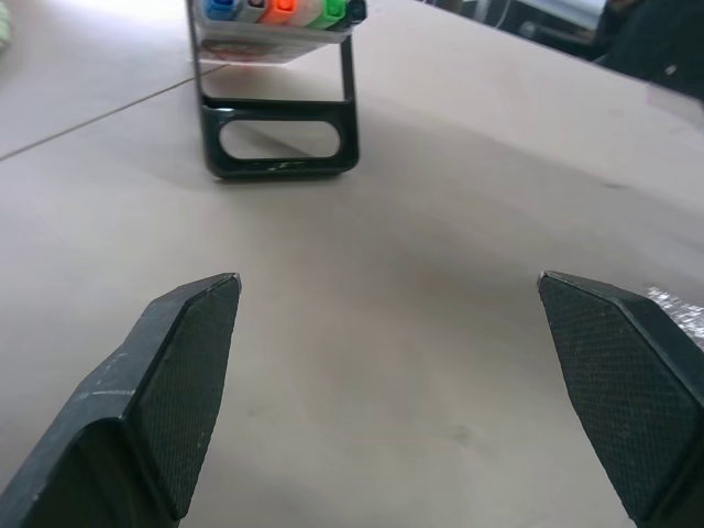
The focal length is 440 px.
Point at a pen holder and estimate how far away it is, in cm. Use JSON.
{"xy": [218, 41], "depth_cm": 19.8}
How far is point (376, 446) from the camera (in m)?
0.13
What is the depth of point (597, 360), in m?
0.08
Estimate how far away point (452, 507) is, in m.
0.12
